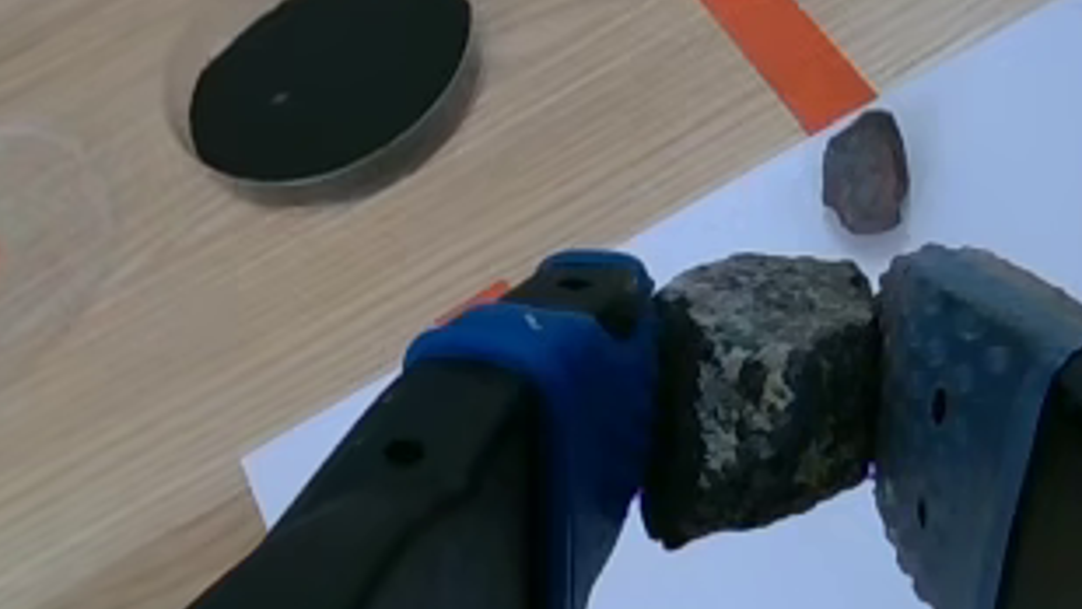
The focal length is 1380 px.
1. will need to grip the mineral @ (765,414), how wide is it
Give it in millimetres.
23 mm
2. distance camera the mineral @ (765,414)
Give it in millimetres.
140 mm
